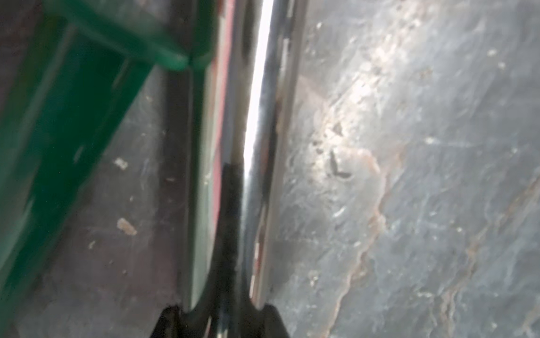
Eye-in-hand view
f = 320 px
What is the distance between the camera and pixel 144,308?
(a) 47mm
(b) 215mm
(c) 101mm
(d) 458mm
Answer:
(c)
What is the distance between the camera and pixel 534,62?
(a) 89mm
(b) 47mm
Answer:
(a)
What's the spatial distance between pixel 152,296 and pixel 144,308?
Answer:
6mm
